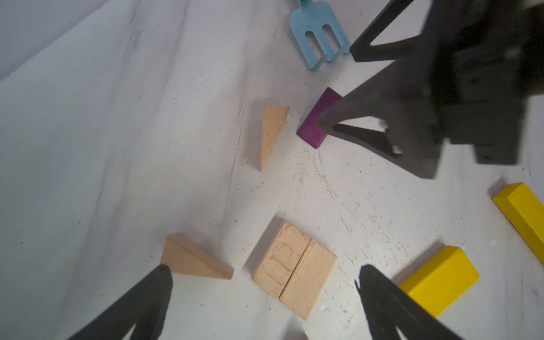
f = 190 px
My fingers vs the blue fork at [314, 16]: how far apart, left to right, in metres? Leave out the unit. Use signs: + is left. -0.061
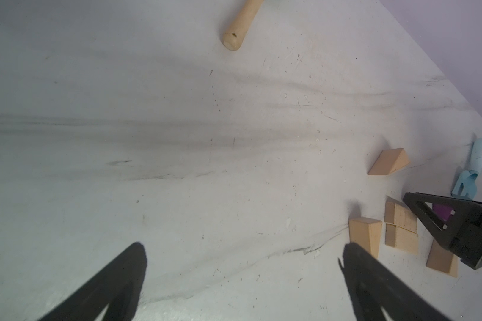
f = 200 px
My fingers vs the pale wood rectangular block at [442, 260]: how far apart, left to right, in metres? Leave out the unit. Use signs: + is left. -0.320
